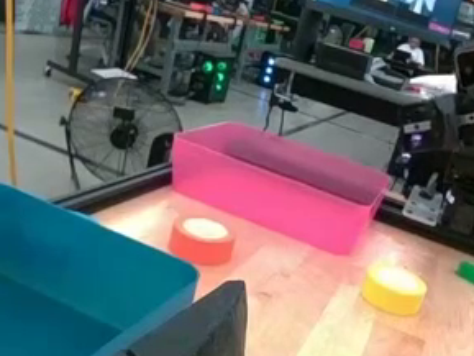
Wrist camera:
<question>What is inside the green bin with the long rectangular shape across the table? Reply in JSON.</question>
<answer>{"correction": "The long rectangular bin across the table is pink, not green.", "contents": "nothing visible"}</answer>
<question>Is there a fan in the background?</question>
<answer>Yes, there is.</answer>
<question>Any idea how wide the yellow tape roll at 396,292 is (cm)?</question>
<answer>6.0 cm</answer>
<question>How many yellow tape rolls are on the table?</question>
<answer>Just one.</answer>
